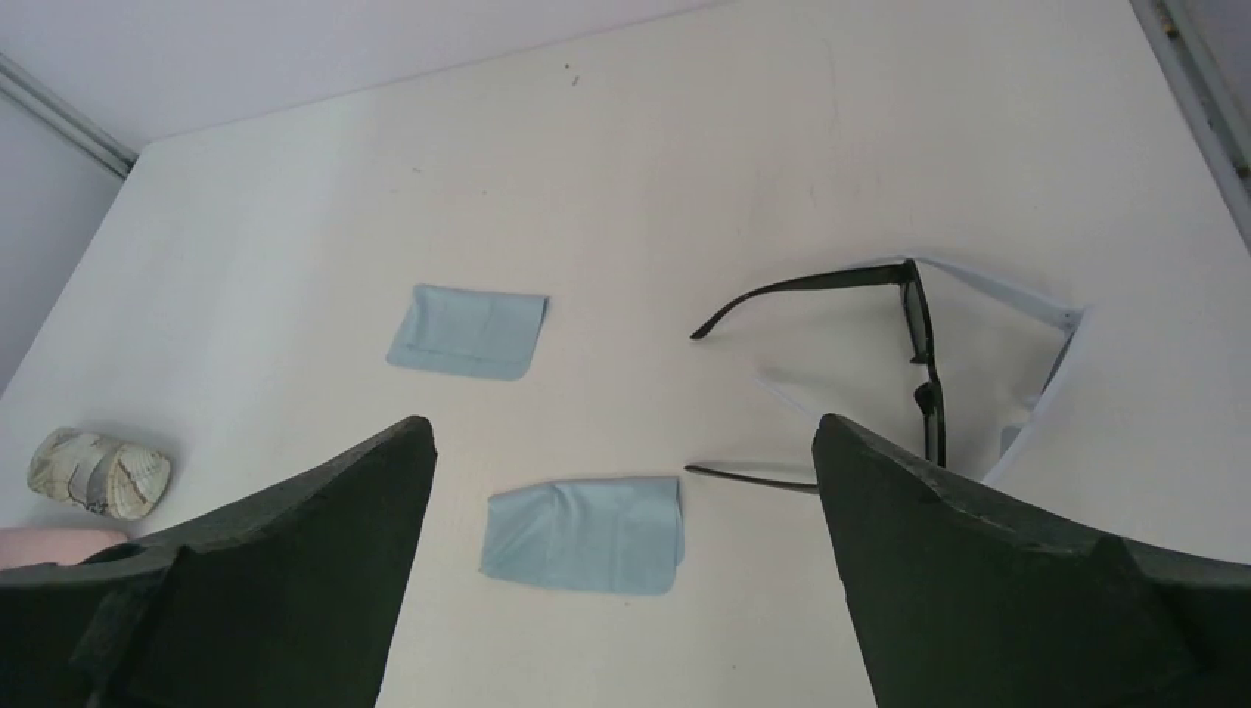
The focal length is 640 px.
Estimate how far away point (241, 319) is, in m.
0.616
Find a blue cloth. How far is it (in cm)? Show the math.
Pixel: (580, 534)
Endpoints: (582, 481), (582, 590)
Span in the image = 590 − 481 = 109 px
Actual span ≈ 6.9 cm
Distance from the camera = focal length × actual span / span in the image = 640 × 6.9 / 109 = 40.5 cm
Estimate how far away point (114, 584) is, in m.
0.057
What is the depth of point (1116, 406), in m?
0.355
